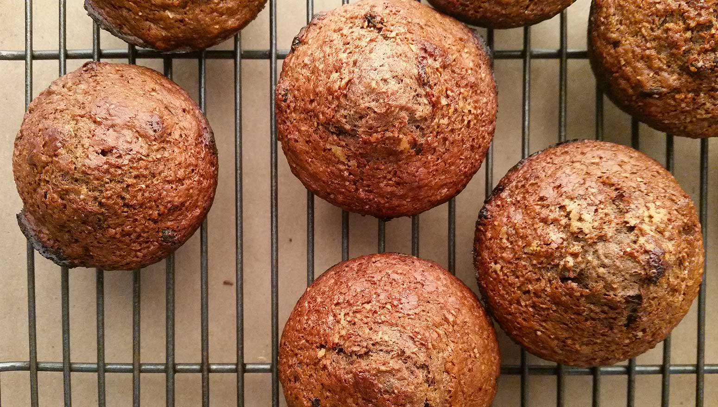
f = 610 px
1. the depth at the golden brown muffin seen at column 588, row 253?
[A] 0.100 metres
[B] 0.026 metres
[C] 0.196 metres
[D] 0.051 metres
C
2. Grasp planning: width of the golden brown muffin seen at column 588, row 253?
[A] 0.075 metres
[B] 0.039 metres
A
